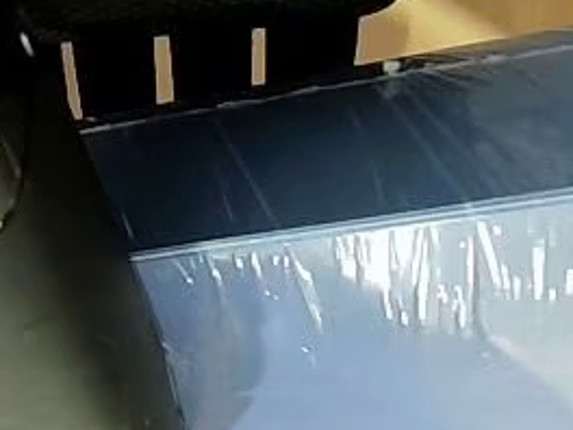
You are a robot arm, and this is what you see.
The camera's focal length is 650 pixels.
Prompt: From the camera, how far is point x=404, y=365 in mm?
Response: I'd say 105mm.

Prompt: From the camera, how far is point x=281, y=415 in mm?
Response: I'd say 109mm.

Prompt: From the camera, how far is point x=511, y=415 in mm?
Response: I'd say 117mm.

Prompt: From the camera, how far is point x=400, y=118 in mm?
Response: I'd say 96mm.

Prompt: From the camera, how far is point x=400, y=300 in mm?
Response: I'd say 97mm.

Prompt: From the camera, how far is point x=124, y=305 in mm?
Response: I'd say 73mm.

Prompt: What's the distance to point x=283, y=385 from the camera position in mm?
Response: It's roughly 104mm from the lens.

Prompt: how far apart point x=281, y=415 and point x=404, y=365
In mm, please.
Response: I'd say 21mm.

